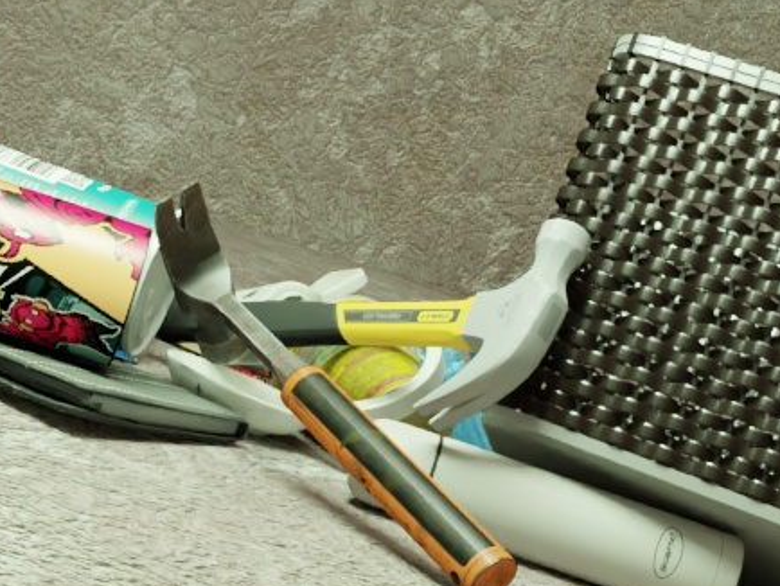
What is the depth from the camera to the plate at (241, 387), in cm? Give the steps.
Edge pixels: (166, 346), (299, 434)
Real size parallel to the image plane ≈ 10.1 cm
Apparent size = √((299 − 166)² + (434 − 346)²) = 159 px
Focal length ≈ 1650 px
Distance = focal length × real size / apparent size = 1650 × 10.1 / 159 = 104.8 cm
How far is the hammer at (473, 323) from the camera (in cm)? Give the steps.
Edge pixels: (272, 332), (591, 242)
Real size parallel to the image plane ≈ 20.3 cm
Apparent size = √((591 − 272)² + (332 − 242)²) = 331 px
Distance = focal length × real size / apparent size = 1650 × 20.3 / 331 = 101.2 cm
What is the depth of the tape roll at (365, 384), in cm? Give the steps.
Edge pixels: (298, 352), (442, 352)
Real size parallel to the image plane ≈ 9.0 cm
Apparent size = 442 − 298 = 144 px
Distance = focal length × real size / apparent size = 1650 × 9.0 / 144 = 103.1 cm
